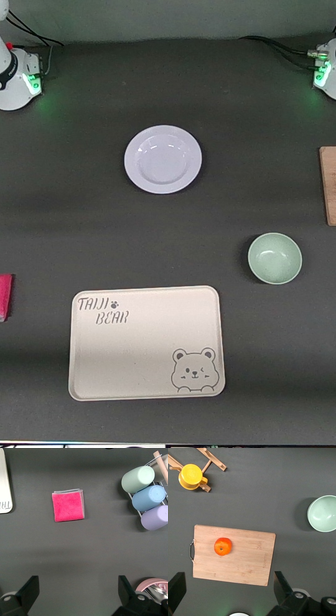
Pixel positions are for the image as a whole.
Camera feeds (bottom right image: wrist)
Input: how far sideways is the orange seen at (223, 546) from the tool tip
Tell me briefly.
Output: Best guess: 5.1 centimetres left.
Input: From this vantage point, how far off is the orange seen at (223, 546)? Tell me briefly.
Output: Somewhere near 57.0 centimetres.
